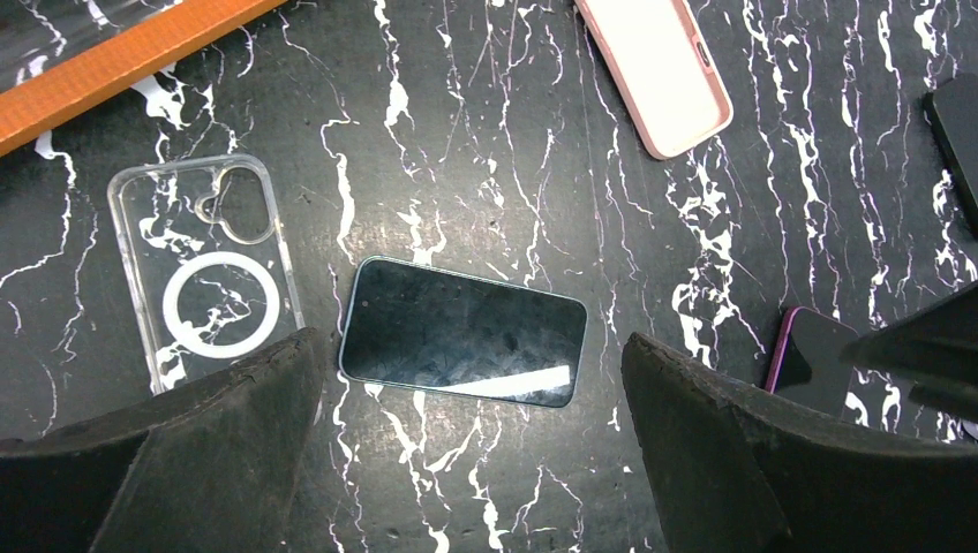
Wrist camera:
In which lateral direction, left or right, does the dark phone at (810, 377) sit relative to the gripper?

right

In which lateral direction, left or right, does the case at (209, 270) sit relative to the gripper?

left

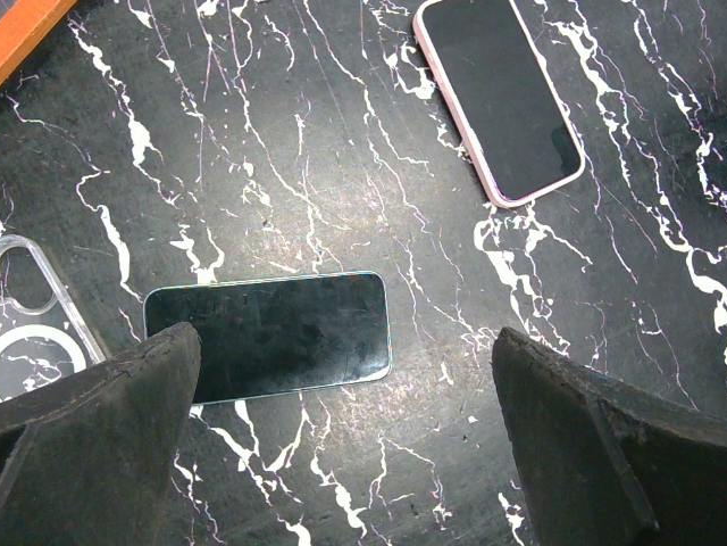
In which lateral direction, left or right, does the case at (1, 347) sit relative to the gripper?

left

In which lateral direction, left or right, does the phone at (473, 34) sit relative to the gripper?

right

